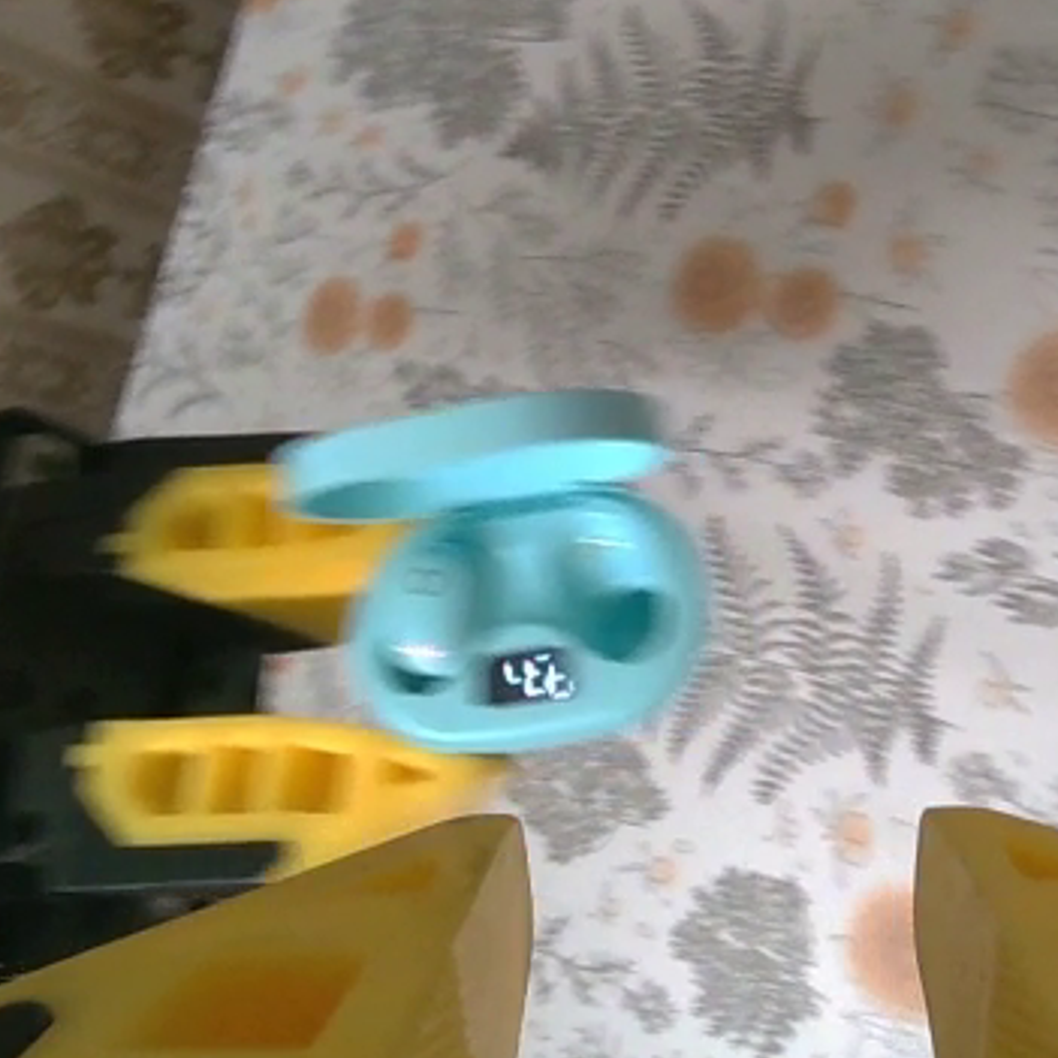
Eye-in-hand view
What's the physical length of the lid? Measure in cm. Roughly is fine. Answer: 5
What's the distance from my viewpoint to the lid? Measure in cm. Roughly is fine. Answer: 17
